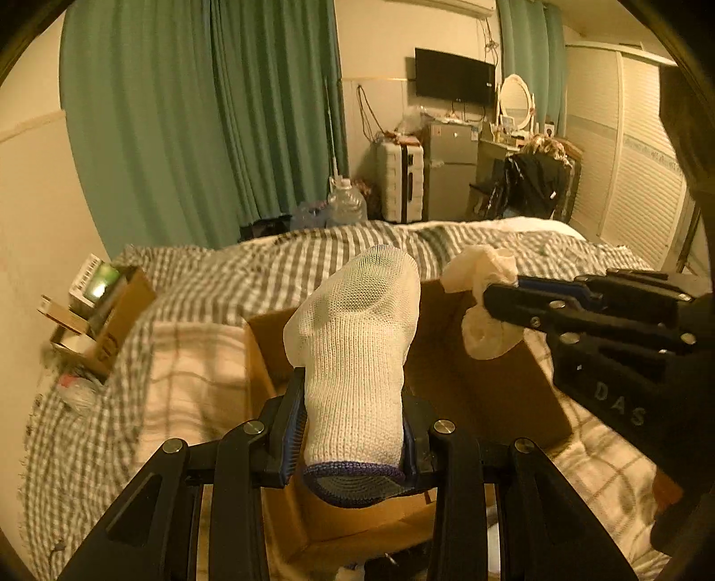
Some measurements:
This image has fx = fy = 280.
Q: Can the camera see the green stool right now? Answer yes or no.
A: no
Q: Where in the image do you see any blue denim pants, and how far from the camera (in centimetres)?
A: blue denim pants not visible
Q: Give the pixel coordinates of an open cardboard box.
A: (487, 380)
